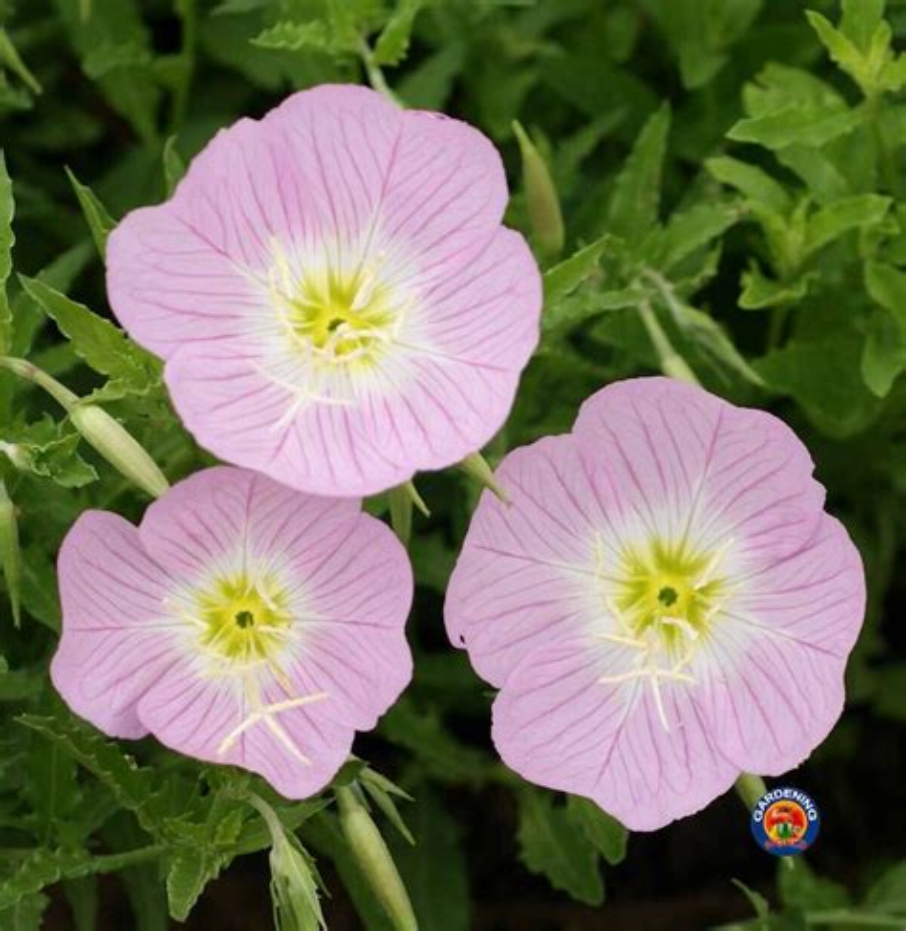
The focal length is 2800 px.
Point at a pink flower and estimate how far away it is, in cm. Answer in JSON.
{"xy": [660, 601], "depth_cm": 35.1}
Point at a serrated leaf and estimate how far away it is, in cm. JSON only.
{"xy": [641, 182], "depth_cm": 40.3}
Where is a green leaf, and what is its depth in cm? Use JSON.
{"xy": [96, 337], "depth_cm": 33.8}
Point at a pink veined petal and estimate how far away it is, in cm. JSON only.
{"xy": [784, 654], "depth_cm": 34.4}
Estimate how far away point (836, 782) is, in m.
0.47
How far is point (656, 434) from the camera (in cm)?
33.8
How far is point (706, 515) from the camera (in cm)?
34.6
